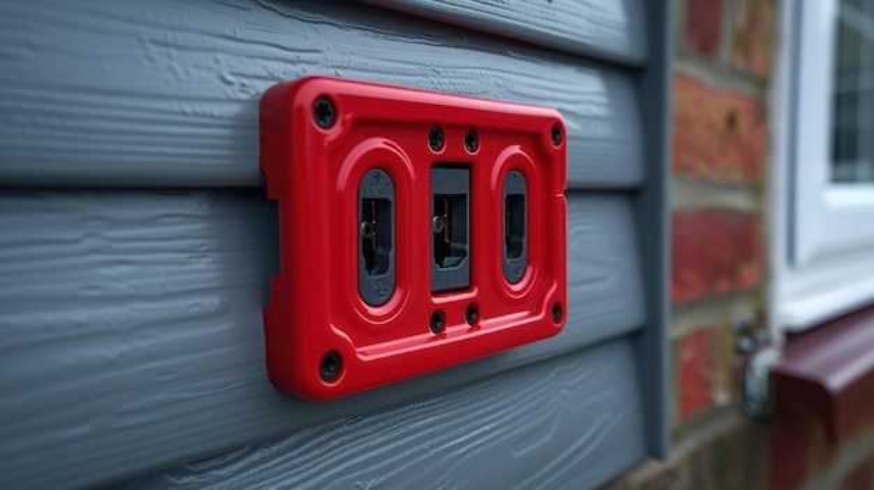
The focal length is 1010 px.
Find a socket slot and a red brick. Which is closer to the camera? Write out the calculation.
Socket slot: pixel (376, 238), depth ≈ 41.5 cm
Red brick: pixel (716, 133), depth ≈ 67.2 cm
Depths: 41.5 < 67.2
Closer: socket slot
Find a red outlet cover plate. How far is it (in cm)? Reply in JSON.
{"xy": [332, 228], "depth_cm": 39.5}
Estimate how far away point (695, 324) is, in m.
0.66
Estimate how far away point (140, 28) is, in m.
0.38
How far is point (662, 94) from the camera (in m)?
0.57
